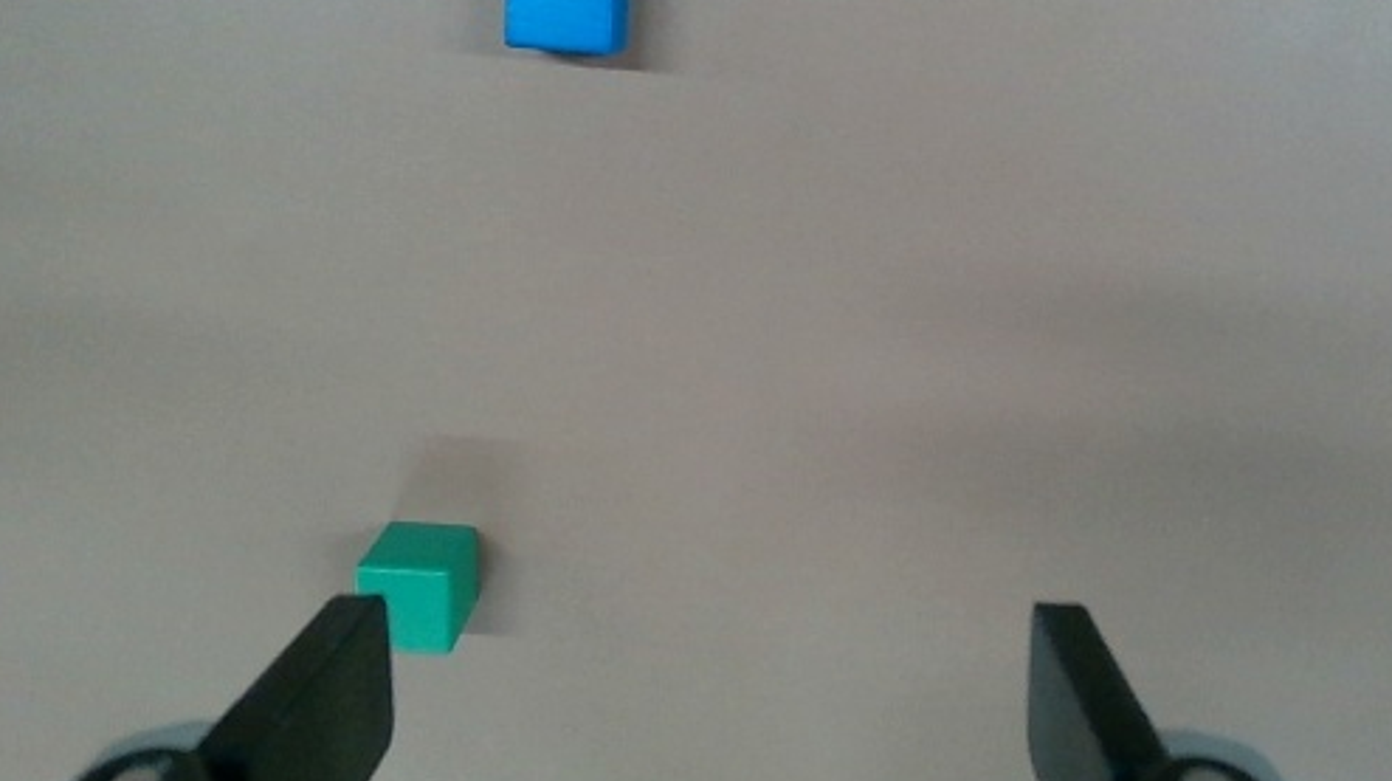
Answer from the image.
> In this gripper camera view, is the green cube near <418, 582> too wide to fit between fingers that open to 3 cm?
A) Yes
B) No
A) Yes
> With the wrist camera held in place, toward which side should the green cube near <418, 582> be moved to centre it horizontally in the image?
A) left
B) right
B) right
